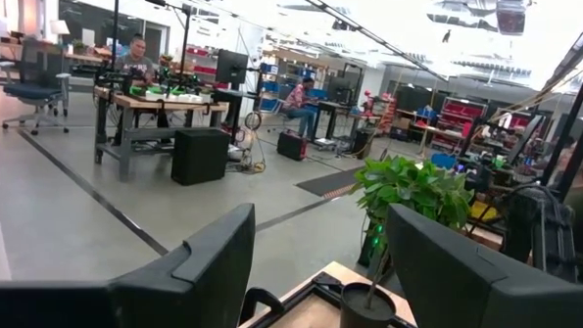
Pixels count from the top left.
<question>Looking at this photo, what's the depth of the spot at pixel (226, 3), in m?</question>
<answer>5.0</answer>
<question>Is the spot at pixel (335, 151) further away from the camera than the spot at pixel (470, 276)?</question>
<answer>yes</answer>
<question>what's the gap in depth from the spot at pixel (267, 248) to the spot at pixel (261, 161)
[m]</question>
<answer>2.2</answer>
<question>How far is the spot at pixel (335, 151) away from the spot at pixel (470, 276), in m?</question>
<answer>5.9</answer>
<question>Estimate the distance between the camera and the spot at pixel (49, 144). [m]</question>
<answer>3.8</answer>
<question>Say the depth of the spot at pixel (446, 41). [m]</question>
<answer>4.7</answer>
<question>How long would a straight line from the spot at pixel (49, 144) to the spot at pixel (261, 161) be, in m?</question>
<answer>2.7</answer>
